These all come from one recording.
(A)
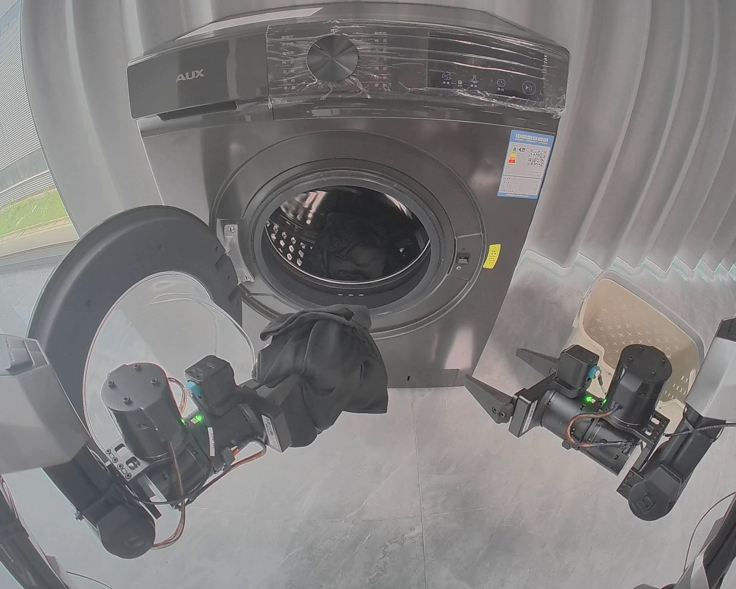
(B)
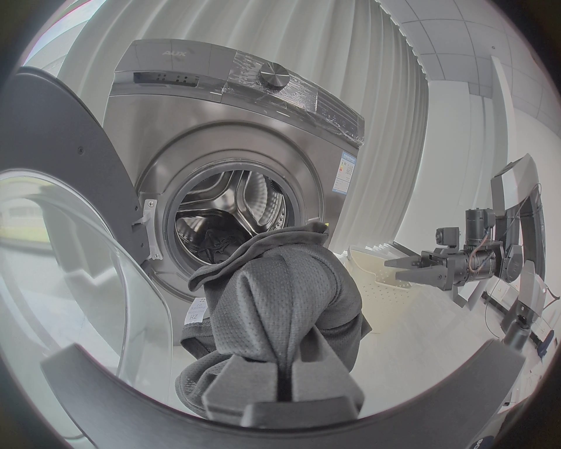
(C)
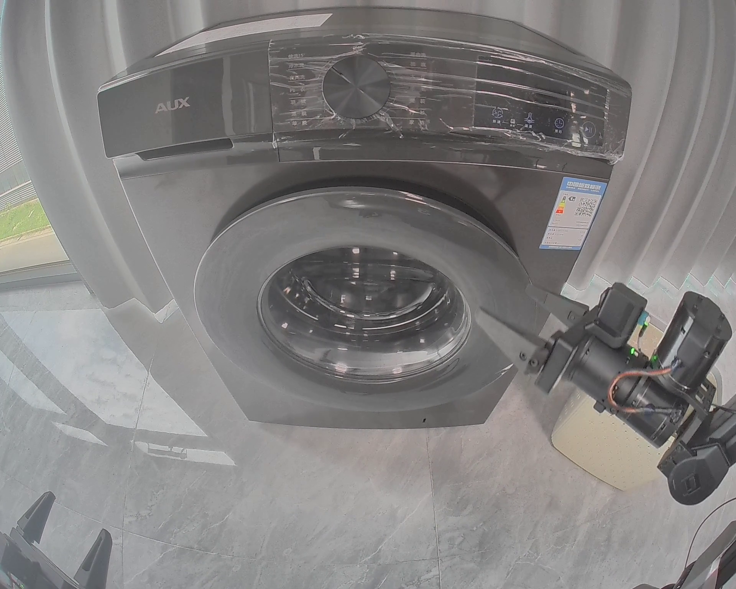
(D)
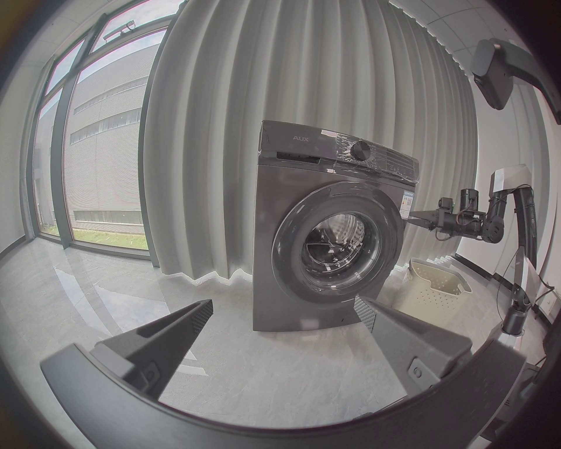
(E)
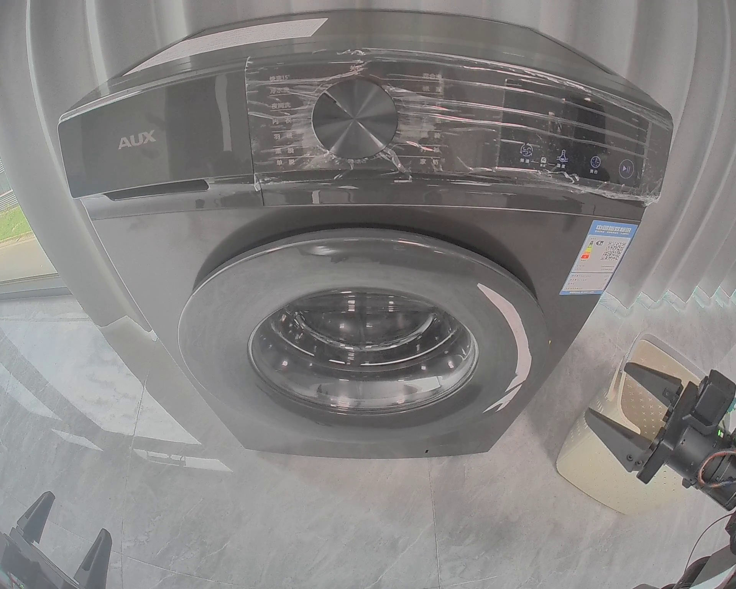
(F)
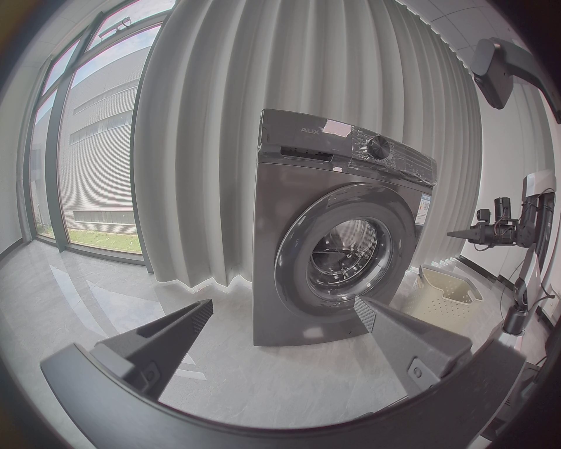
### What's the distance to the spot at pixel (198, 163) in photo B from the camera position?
Close to 24.1 cm.

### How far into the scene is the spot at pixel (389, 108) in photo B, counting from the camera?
Somewhere near 92.5 cm.

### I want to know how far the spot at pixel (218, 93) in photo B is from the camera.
19.6 cm, roughly.

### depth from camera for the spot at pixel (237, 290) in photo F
I'd estimate 88.6 cm.

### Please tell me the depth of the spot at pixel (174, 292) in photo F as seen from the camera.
The camera is 76.5 cm from the spot at pixel (174, 292) in photo F.

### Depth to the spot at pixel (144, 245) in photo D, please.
Around 105.1 cm.

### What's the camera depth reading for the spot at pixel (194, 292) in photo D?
80.2 cm or so.

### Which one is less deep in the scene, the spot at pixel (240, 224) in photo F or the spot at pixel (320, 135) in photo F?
The spot at pixel (320, 135) in photo F is closer.

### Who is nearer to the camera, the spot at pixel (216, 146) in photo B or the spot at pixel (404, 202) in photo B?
That would be the spot at pixel (216, 146) in photo B.

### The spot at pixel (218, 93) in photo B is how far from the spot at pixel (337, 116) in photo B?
Somewhere around 26.6 cm.

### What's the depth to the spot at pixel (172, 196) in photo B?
Roughly 24.0 cm.

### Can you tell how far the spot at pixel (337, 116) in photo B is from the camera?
About 30.3 cm from the camera.

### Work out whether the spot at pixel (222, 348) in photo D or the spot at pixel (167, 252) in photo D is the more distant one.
The spot at pixel (167, 252) in photo D sits farther back.

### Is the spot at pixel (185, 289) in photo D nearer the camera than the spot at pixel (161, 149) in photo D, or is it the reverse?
The spot at pixel (161, 149) in photo D.

